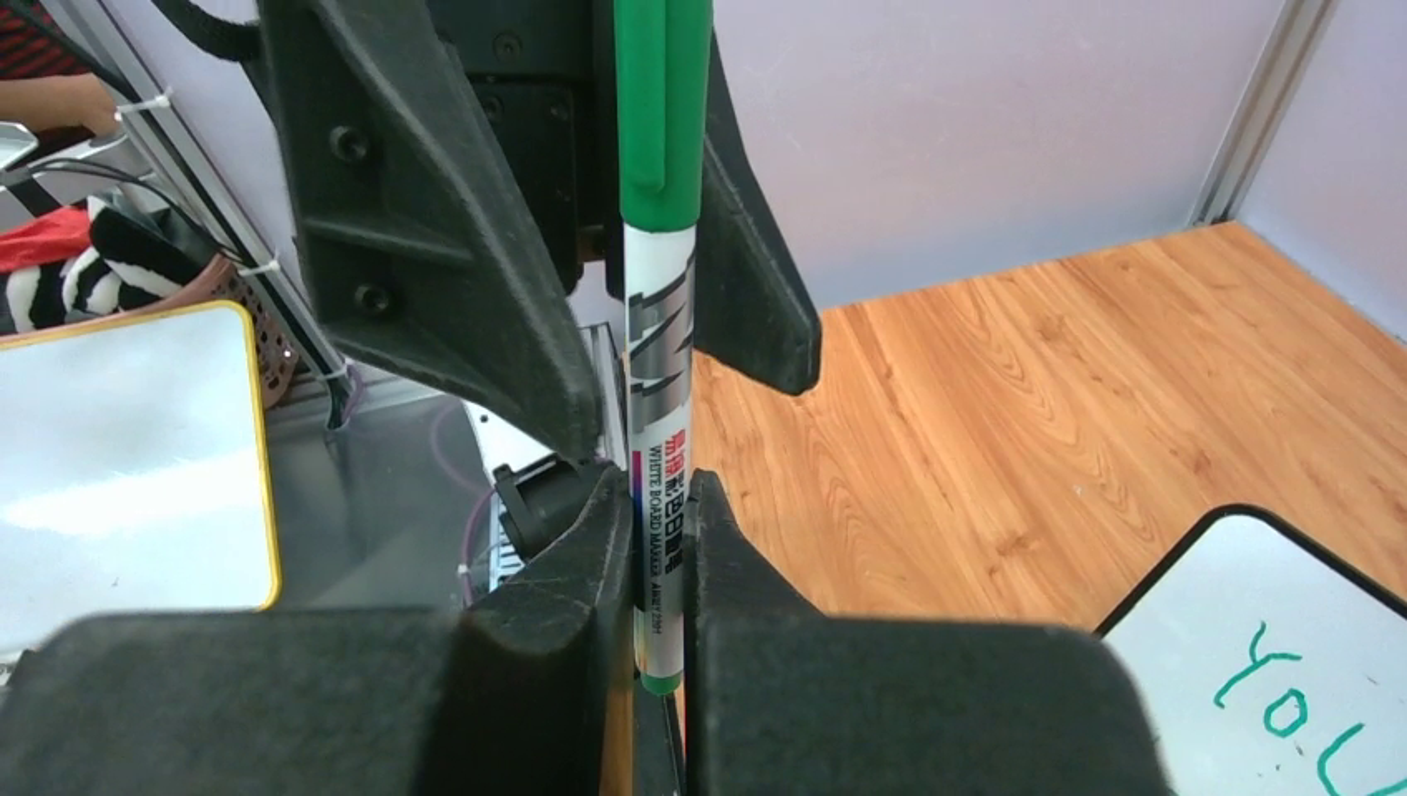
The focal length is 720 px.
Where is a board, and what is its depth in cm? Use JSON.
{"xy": [1253, 634], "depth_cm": 34.2}
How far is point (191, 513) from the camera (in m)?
0.60
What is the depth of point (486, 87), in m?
0.15
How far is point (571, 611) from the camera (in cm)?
7.8
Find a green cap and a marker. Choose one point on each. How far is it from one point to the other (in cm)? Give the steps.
Green cap: at (652, 169), depth ≈ 8.9 cm
Marker: at (666, 78), depth ≈ 8.2 cm
Offset across the image ≈ 0.9 cm
Depth offset = 8.9 - 8.2 = 0.7 cm
Total distance = sqrt(offset across the image^2 + depth offset^2) = sqrt(0.9^2 + 0.7^2) = 1.1 cm
